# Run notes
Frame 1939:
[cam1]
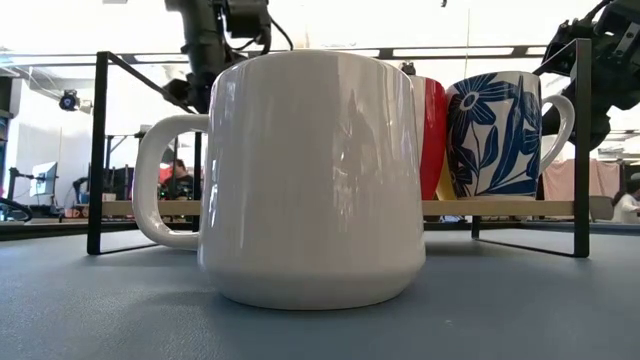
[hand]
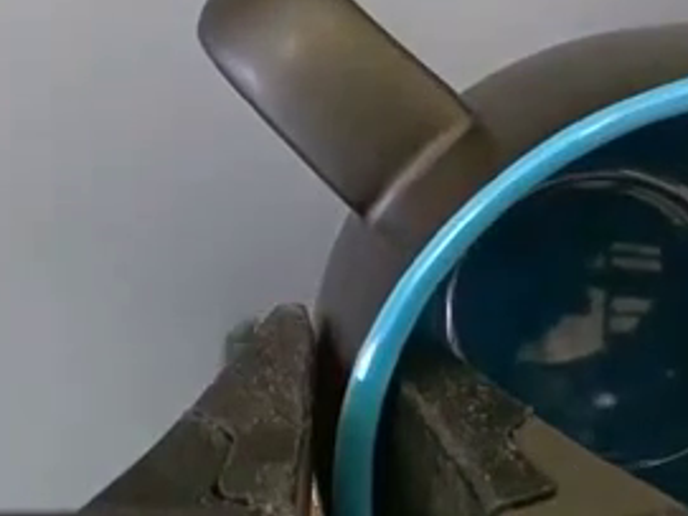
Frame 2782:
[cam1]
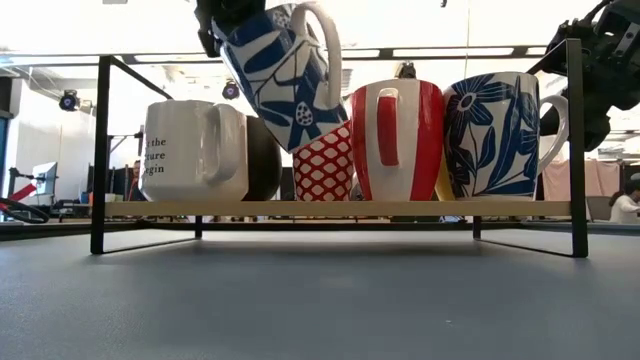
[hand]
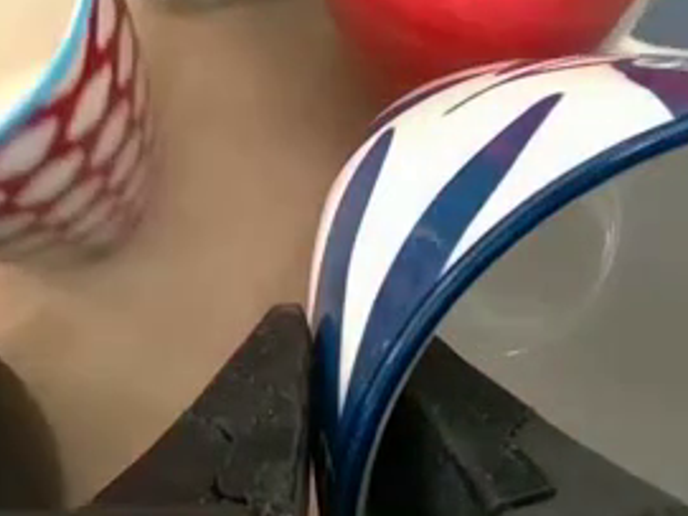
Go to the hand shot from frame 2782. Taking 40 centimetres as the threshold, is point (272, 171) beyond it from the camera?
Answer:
nope
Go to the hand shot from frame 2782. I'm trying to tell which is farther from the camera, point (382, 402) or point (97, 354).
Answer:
point (97, 354)
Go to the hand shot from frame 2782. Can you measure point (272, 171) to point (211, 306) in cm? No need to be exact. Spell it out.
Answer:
five centimetres
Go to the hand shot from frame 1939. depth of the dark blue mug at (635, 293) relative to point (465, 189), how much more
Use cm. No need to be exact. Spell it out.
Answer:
six centimetres
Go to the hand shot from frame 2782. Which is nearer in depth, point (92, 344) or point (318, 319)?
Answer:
point (318, 319)
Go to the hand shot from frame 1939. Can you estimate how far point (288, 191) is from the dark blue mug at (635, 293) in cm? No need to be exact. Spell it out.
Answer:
fourteen centimetres
